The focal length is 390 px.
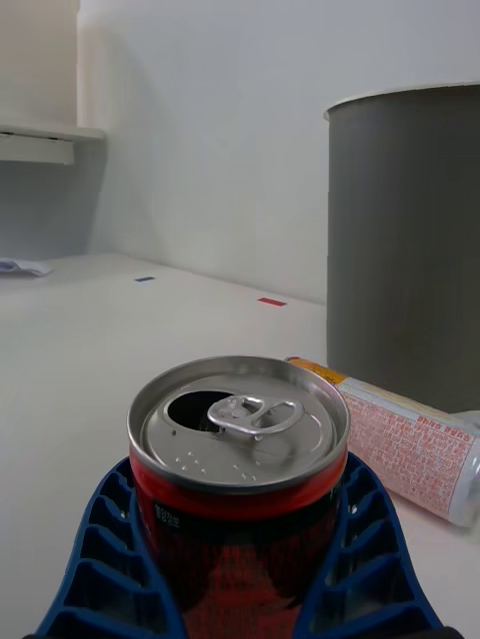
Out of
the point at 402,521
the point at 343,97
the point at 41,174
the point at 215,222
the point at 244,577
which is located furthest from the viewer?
the point at 41,174

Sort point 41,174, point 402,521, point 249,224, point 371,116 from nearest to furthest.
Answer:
point 402,521, point 371,116, point 249,224, point 41,174

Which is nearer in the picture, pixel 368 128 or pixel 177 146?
pixel 368 128

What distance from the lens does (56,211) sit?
0.984 meters

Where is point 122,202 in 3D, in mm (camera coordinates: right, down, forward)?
(-246, -251, 830)

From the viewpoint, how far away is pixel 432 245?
0.882 ft

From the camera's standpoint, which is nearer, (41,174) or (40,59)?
(40,59)

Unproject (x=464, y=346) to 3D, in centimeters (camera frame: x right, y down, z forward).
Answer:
(17.0, 2.0, 29.3)

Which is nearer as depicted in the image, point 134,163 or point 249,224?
point 249,224

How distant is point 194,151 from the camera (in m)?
0.675

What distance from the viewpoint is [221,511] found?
0.291ft

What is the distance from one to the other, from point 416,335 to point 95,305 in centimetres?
42.3

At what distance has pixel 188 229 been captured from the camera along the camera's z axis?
0.733 meters

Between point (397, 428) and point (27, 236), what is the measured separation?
112.6 centimetres

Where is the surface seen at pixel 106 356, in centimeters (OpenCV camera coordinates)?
(-13.3, 3.7, 39.4)

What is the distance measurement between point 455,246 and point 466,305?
0.149ft

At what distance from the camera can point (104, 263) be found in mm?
808

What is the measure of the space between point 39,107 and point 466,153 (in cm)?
80.6

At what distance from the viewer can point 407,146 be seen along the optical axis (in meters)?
0.252

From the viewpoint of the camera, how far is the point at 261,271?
651 mm

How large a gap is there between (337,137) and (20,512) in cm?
32.6

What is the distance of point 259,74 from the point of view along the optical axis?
558 mm

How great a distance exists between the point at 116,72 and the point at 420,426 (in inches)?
32.56
